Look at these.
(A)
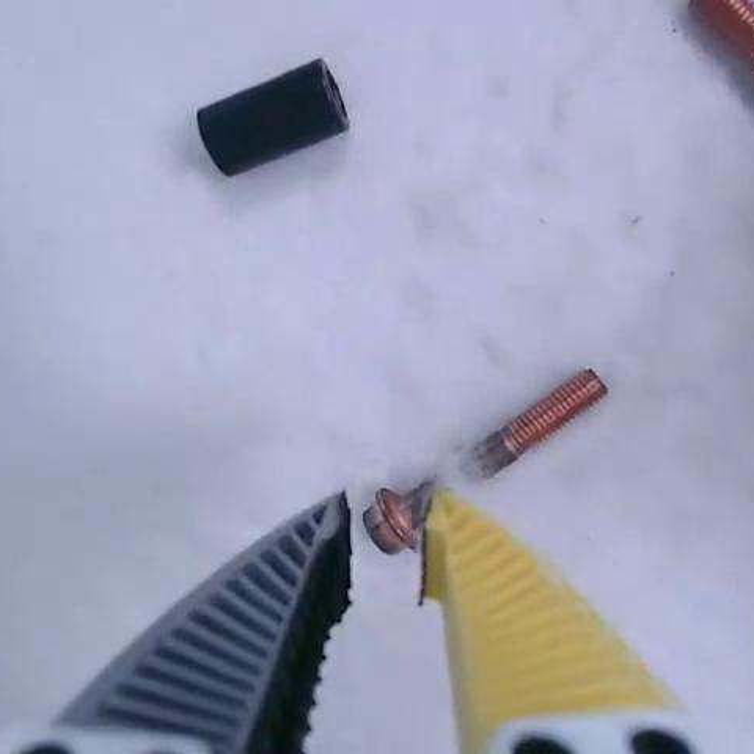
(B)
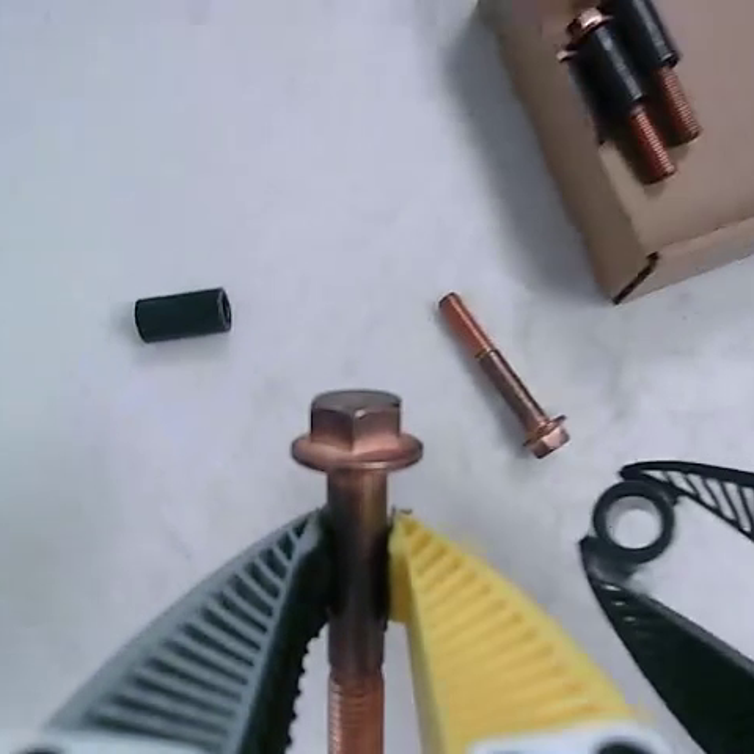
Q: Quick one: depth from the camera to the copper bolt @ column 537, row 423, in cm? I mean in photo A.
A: 17.9
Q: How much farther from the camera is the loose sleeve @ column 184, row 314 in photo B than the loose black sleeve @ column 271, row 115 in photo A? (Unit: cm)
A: 10.7
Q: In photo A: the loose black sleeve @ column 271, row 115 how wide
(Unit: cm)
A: 1.7
